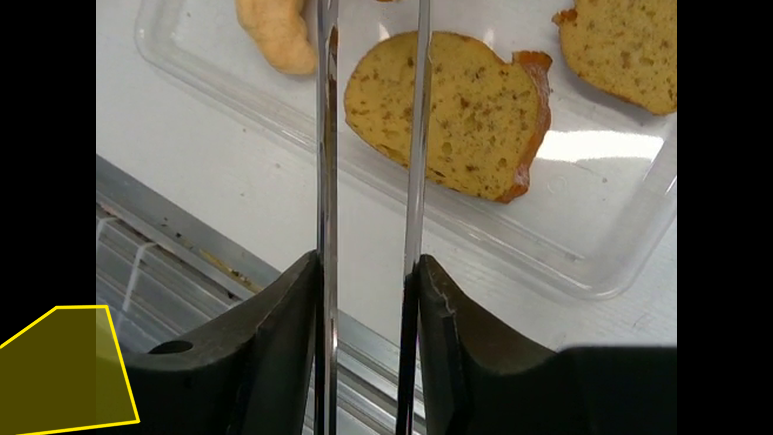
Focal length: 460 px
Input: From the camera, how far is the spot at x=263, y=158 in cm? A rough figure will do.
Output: By my estimate, the spot at x=263, y=158 is 33 cm from the camera.
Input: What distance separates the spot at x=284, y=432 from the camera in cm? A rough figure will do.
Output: Along the camera's viewing axis, the spot at x=284, y=432 is 8 cm out.
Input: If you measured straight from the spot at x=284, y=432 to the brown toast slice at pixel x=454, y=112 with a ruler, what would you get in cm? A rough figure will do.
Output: The real-world distance between the spot at x=284, y=432 and the brown toast slice at pixel x=454, y=112 is approximately 21 cm.
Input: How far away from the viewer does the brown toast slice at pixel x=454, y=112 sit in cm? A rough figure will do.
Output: Relative to the camera, the brown toast slice at pixel x=454, y=112 sits at a depth of 26 cm.
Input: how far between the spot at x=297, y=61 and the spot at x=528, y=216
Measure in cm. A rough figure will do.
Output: The 3D distance between the spot at x=297, y=61 and the spot at x=528, y=216 comes to 17 cm.
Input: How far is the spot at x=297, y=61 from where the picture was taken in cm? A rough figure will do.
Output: The distance from the camera to the spot at x=297, y=61 is 30 cm.
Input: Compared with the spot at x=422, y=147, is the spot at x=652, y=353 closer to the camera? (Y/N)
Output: Y
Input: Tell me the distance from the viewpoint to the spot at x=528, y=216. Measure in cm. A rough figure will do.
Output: From where the picture was taken, the spot at x=528, y=216 is about 27 cm away.
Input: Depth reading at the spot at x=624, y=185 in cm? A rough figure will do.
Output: The z-distance from the camera to the spot at x=624, y=185 is 25 cm.
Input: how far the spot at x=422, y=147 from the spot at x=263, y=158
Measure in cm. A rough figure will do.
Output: The vector from the spot at x=422, y=147 to the spot at x=263, y=158 has a length of 13 cm.
